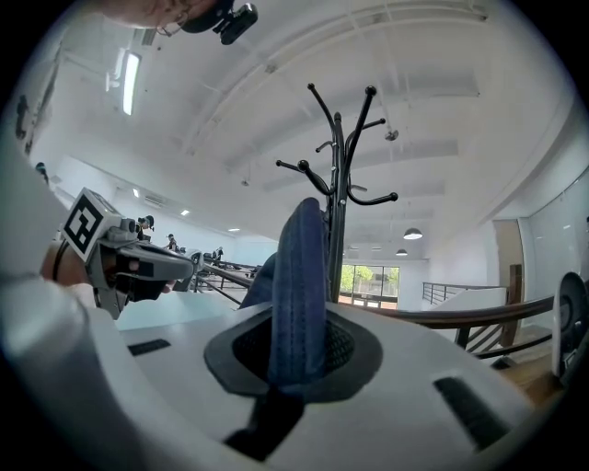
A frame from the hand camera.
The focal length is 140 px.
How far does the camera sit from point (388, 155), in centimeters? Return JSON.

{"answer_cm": 247.7}

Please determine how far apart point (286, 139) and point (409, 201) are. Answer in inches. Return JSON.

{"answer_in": 152.5}

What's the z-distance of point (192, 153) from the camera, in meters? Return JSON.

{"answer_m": 2.741}

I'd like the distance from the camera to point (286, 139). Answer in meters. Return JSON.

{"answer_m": 2.580}

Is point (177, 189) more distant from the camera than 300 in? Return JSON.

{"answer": false}

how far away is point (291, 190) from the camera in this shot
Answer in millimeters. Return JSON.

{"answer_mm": 4429}

